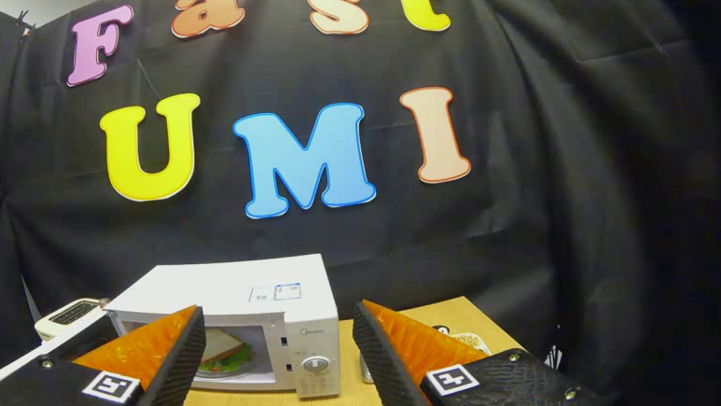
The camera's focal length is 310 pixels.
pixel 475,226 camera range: 83.2 centimeters
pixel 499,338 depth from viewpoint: 57.9 centimeters
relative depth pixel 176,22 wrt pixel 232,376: 13.7 centimeters
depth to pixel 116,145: 57.4 centimeters
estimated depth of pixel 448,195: 81.9 centimeters
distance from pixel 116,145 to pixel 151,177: 15.5 centimeters
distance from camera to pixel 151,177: 61.5 centimeters
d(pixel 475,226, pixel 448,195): 13.6 centimeters
